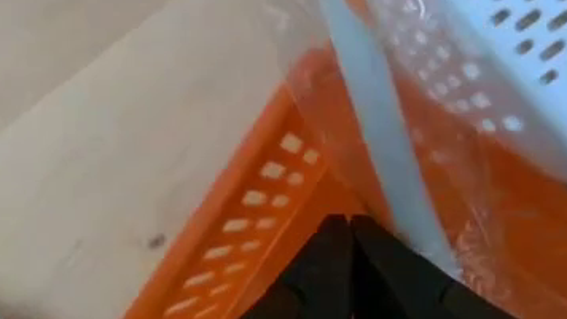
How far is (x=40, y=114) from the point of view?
155mm

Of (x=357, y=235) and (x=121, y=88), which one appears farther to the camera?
(x=121, y=88)

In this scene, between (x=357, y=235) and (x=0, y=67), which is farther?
(x=0, y=67)

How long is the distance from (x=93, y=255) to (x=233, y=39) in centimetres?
7.6

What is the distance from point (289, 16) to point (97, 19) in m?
0.057

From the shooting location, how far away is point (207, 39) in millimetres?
152

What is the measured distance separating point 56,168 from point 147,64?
0.135ft

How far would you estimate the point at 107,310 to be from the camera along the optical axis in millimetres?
153

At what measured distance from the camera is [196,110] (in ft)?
0.498

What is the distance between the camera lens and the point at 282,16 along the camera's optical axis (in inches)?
5.89

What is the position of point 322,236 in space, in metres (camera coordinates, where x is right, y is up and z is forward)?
(0.007, -0.014, 0.094)

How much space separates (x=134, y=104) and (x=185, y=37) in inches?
0.98

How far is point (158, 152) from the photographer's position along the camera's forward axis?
15.3 centimetres

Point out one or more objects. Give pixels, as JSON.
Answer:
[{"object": "clear-wrapped toothbrush", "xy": [379, 137]}]

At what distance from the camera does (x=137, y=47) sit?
6.03 inches

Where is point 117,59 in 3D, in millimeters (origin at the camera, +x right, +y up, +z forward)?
(-49, 30, 153)

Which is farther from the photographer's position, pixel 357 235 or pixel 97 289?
pixel 97 289

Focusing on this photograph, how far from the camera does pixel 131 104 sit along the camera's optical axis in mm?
153
